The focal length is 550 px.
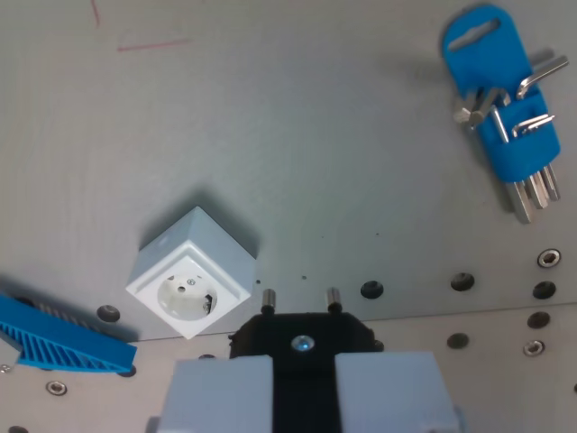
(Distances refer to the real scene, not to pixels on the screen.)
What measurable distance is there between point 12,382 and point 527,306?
1.428 feet

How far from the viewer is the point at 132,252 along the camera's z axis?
0.411m

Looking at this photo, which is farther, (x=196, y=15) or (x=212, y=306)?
(x=212, y=306)

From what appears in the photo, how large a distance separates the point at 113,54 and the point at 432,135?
0.211 metres

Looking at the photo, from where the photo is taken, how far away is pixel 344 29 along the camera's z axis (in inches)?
13.23

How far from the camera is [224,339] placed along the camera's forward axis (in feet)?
1.493

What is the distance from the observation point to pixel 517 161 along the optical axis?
14.05 inches

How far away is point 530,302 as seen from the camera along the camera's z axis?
0.444m

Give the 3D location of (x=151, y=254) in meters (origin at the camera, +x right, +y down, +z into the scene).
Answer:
(-0.096, 0.017, 0.384)

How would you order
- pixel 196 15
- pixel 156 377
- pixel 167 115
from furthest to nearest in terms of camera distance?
pixel 156 377 → pixel 167 115 → pixel 196 15

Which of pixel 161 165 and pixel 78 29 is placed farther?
pixel 161 165

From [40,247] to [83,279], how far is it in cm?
3.9

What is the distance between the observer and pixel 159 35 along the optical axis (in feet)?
1.100

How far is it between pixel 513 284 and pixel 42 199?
0.357 metres

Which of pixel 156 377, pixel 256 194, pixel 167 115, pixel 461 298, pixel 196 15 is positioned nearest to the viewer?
pixel 196 15

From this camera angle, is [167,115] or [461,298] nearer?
[167,115]

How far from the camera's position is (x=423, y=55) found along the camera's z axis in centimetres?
34.5

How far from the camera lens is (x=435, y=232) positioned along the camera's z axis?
409 millimetres

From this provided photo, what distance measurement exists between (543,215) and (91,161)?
32.1cm

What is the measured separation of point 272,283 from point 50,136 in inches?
7.40

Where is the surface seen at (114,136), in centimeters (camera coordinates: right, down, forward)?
(-11.7, -6.2, 36.7)

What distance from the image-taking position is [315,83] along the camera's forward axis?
0.352 m

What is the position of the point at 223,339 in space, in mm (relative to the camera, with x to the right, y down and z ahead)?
(-55, 90, 455)
